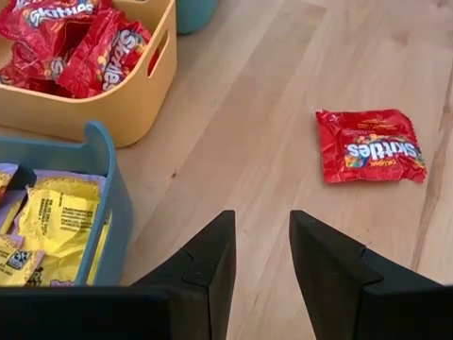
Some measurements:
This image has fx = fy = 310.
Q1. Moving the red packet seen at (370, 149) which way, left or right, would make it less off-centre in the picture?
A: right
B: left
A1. B

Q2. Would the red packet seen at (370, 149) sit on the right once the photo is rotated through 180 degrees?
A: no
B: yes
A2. A

